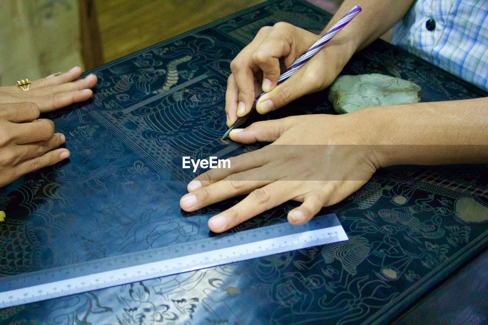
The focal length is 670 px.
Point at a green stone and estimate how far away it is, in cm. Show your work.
Pixel: (371, 92)
Opposite edges: (329, 95), (419, 90)
Size in the image = sqrt((419 - 329)^2 + (95 - 90)^2) = 90 px
Actual size ≈ 7.9 cm
Distance from the camera = focal length * actual size / size in the image = 670 * 7.9 / 90 = 58.8 cm
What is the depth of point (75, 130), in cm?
57.0
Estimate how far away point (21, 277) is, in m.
0.465
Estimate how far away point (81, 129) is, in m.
0.572
